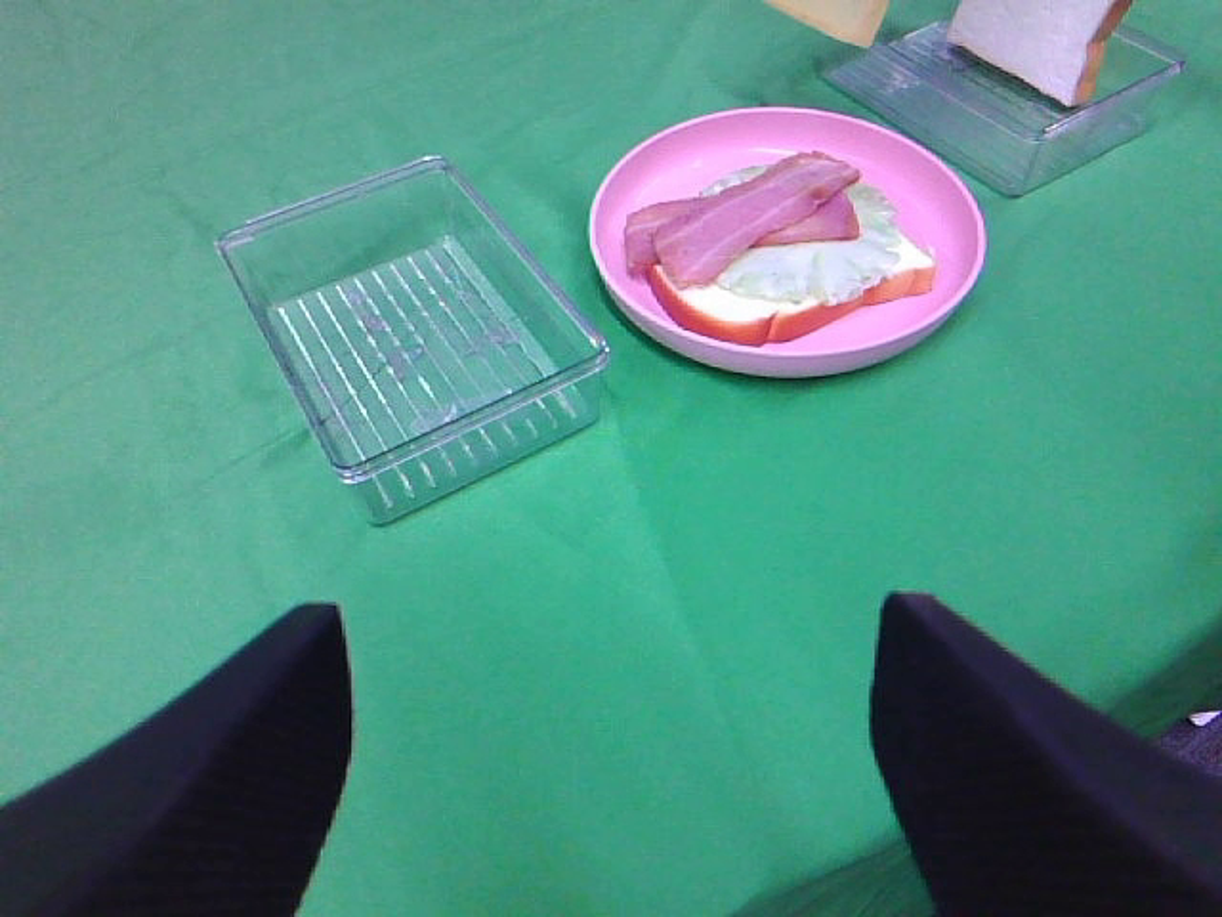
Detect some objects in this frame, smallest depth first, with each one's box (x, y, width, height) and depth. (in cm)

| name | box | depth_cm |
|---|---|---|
| bread slice | [647, 246, 289, 100] | 48.3 |
| bacon slice | [653, 153, 206, 134] | 50.2 |
| clear plastic tray | [218, 157, 389, 366] | 50.2 |
| bacon slice | [754, 191, 107, 55] | 50.8 |
| pink plate | [590, 107, 397, 269] | 53.1 |
| clear plastic tray | [825, 23, 359, 174] | 55.8 |

